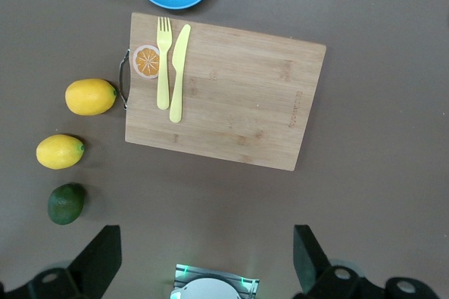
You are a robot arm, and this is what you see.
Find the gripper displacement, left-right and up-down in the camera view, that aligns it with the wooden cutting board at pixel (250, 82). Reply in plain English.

Aiming the tool tip at the wooden cutting board without moving forward requires 5.1 cm right and 9.7 cm up.

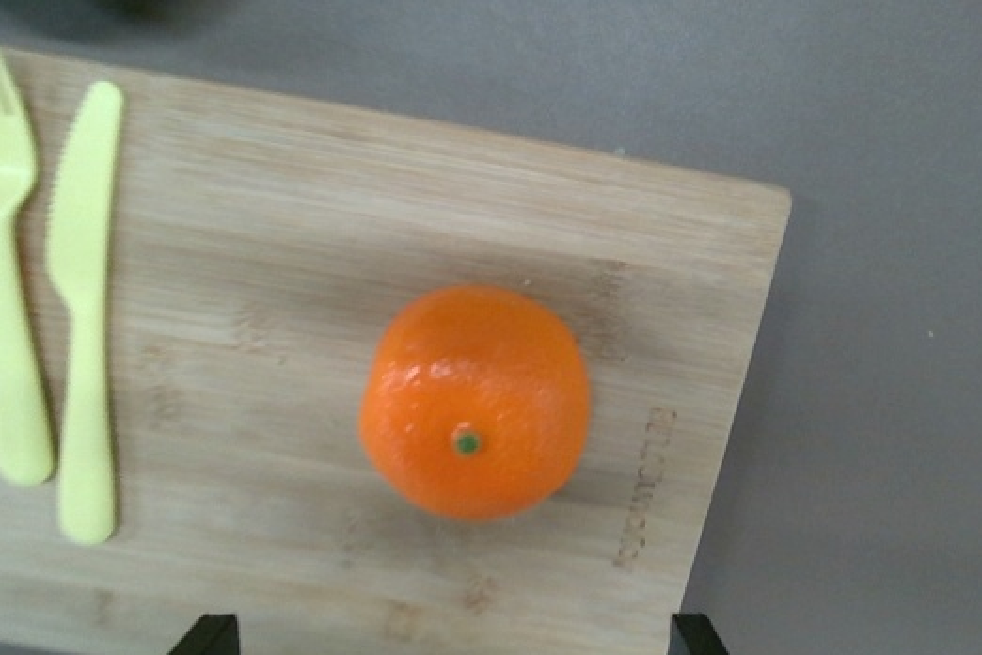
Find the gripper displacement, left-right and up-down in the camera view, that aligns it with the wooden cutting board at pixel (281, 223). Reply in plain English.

Aiming the tool tip at the wooden cutting board without moving forward requires 6.7 cm left and 10.0 cm up.

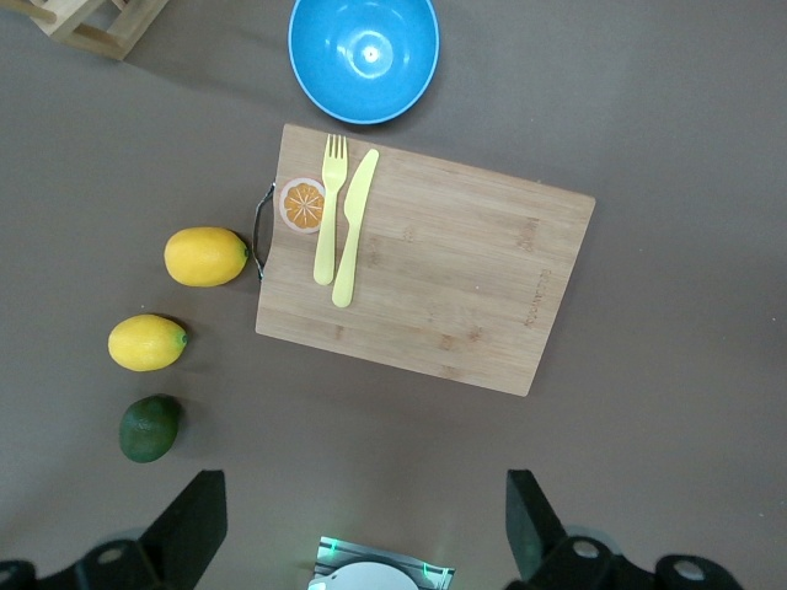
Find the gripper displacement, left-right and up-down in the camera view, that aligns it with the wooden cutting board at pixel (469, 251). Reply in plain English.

Aiming the tool tip at the wooden cutting board without moving forward requires 8.6 cm right and 8.4 cm up.

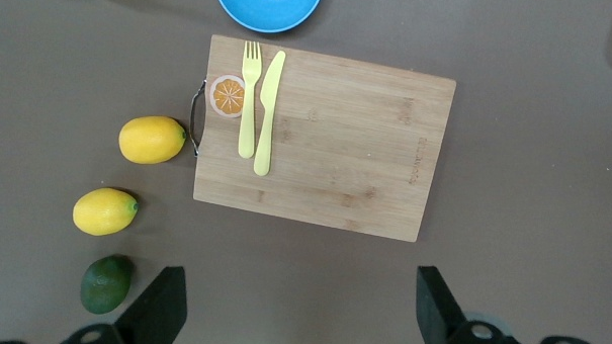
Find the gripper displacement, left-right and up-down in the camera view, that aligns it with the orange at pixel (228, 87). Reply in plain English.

Aiming the tool tip at the orange at pixel (228, 87) without moving forward requires 12.3 cm left and 8.3 cm up.

